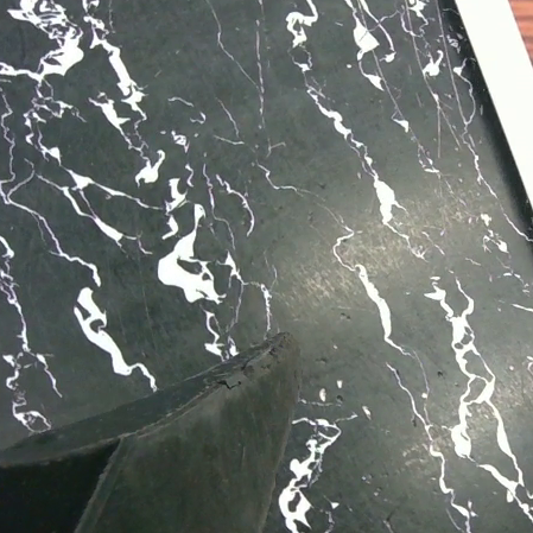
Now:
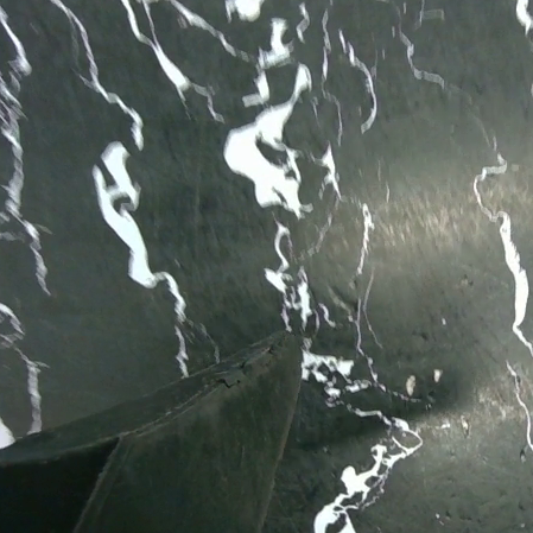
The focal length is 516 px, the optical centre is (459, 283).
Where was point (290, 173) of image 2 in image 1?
[205, 276]
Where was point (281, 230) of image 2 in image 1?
[209, 315]
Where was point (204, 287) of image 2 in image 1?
[166, 365]
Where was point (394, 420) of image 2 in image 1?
[317, 421]
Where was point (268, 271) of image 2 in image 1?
[207, 344]
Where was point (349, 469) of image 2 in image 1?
[294, 461]
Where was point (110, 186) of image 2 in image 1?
[87, 316]
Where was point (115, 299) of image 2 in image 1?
[107, 389]
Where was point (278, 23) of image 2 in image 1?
[173, 181]
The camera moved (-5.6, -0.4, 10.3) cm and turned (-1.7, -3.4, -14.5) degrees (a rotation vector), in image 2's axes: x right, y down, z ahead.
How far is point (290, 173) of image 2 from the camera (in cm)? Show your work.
Same point in image 1: (205, 276)
Lens distortion: small
Corrected for the turn = (205, 276) rotated by (1.7, 3.4, 14.5) degrees = (253, 203)
Disparity in x = 253 - 290 = -37 px
Pixels from centre = 253 - 459 = -206 px
Depth = (focal length * move right - pixels from centre * move ahead) / disparity = (516 * (-5.6) - (-206) * 10.3) / (-37) = (-2889.6 - (-2121.8)) / (-37) = -767.8 / (-37) = 20.8 cm
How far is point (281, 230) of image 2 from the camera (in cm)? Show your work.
Same point in image 1: (209, 315)
Lens distortion: small
Corrected for the turn = (209, 315) rotated by (1.7, 3.4, 14.5) degrees = (247, 241)
Disparity in x = 247 - 281 = -34 px
Pixels from centre = 247 - 459 = -212 px
Depth = (focal length * move right - pixels from centre * move ahead) / disparity = (516 * (-5.6) - (-212) * 10.3) / (-34) = (-2889.6 - (-2183.6)) / (-34) = -706 / (-34) = 20.8 cm
